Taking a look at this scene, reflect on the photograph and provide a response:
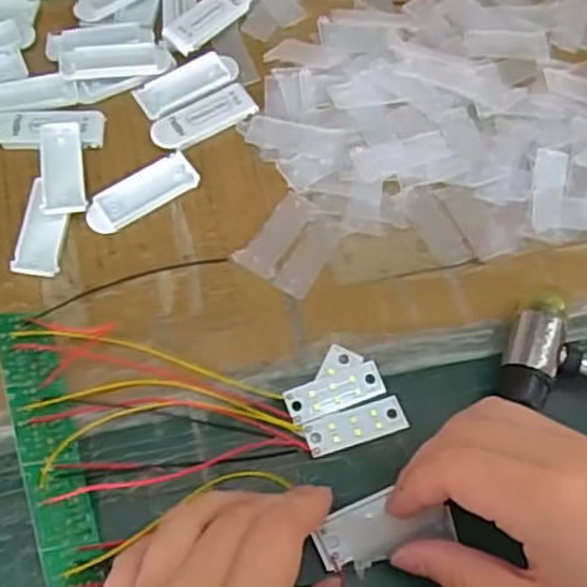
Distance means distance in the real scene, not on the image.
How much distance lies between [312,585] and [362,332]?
11.6 cm

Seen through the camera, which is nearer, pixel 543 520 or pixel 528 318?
pixel 543 520

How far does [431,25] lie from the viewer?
0.414m

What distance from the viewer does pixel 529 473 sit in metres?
0.234

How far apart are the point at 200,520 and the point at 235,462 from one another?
5.5 centimetres

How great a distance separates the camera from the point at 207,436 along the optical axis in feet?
1.030

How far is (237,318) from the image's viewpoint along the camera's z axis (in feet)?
1.118

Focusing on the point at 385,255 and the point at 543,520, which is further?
the point at 385,255

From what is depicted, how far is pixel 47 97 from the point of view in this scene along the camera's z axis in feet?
1.245

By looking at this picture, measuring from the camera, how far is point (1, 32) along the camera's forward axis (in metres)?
0.400

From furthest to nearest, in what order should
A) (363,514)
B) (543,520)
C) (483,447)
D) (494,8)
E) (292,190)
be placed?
1. (494,8)
2. (292,190)
3. (363,514)
4. (483,447)
5. (543,520)

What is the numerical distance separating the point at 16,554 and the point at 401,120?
0.904 feet

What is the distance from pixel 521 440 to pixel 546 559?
0.040 metres

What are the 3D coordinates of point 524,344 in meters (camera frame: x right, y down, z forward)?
(0.104, 0.023, 0.325)

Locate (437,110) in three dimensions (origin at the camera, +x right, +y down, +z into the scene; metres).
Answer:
(0.076, -0.096, 0.383)

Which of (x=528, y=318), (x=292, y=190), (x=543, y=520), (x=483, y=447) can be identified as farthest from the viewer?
(x=292, y=190)

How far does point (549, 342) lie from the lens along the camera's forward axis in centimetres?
32.2

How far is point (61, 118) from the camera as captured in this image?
369 millimetres

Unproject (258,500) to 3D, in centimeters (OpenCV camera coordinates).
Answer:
(-1.3, 7.7, 26.5)

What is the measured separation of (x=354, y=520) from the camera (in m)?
0.301

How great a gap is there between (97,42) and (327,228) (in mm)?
166

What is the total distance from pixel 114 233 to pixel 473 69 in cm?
21.0

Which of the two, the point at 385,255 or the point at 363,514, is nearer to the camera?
the point at 363,514
